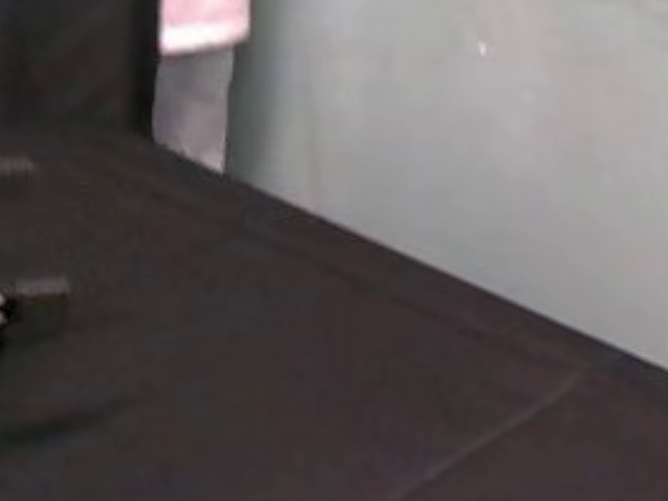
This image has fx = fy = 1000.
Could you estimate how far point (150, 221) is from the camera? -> Around 0.723 m.
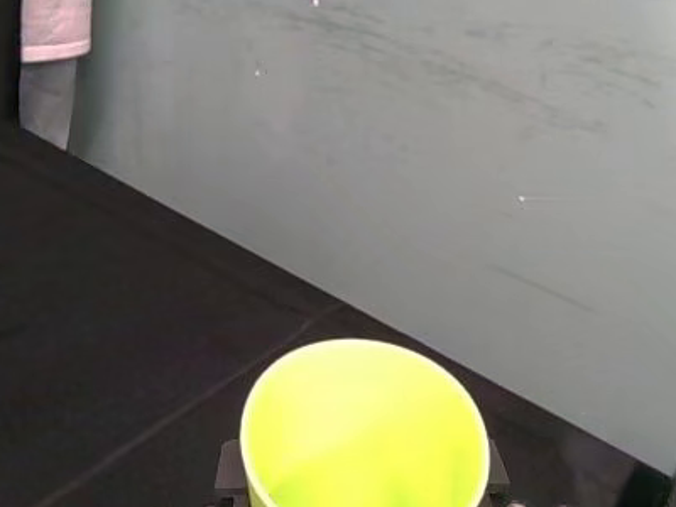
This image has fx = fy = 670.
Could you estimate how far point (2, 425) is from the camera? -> Around 0.391 m.
